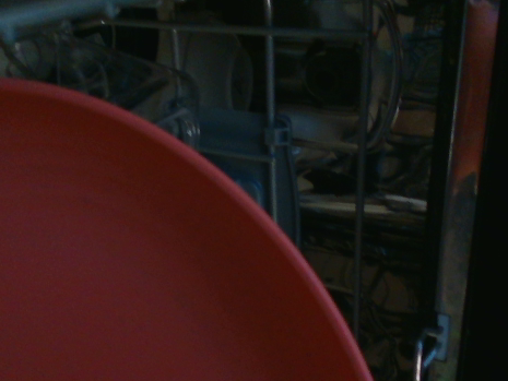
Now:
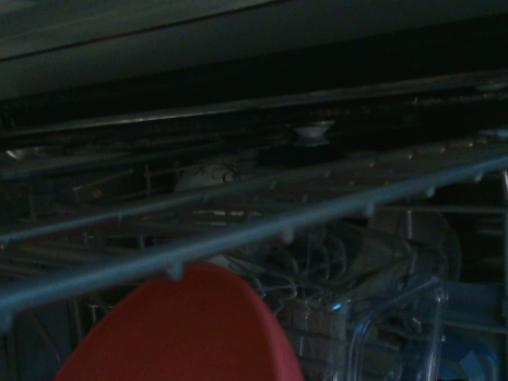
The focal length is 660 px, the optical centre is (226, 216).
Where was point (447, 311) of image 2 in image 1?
[213, 141]
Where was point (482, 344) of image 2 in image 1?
[248, 172]
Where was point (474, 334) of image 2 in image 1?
[241, 163]
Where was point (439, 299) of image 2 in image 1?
[191, 132]
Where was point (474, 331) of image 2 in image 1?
[241, 160]
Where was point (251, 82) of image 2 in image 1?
out of view
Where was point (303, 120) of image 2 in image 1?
out of view
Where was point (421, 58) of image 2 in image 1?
out of view
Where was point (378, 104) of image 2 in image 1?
out of view
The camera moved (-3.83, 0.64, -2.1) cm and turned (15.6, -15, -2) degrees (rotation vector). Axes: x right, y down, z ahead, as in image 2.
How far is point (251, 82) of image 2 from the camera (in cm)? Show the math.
Same point in image 1: out of view, so can't triangulate
Estimated depth ≈ 44.2 cm
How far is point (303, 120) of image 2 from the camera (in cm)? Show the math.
Same point in image 1: out of view, so can't triangulate
Estimated depth ≈ 44.4 cm
